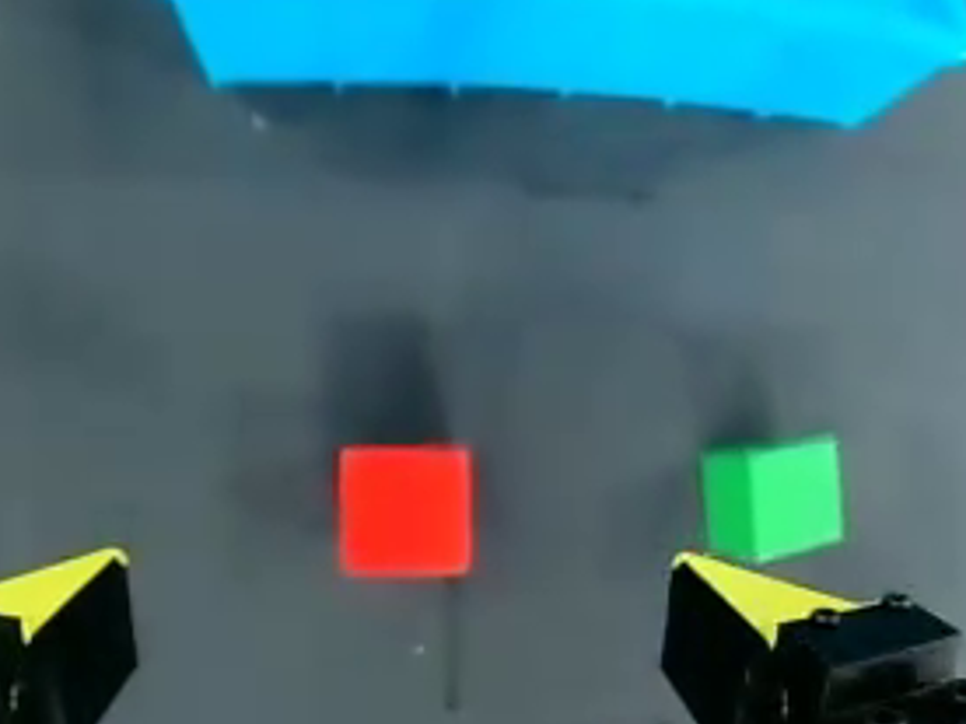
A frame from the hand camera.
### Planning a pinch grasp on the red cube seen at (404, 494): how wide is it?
0.030 meters

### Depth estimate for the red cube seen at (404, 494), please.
0.167 meters

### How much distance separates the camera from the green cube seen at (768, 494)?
0.172 meters

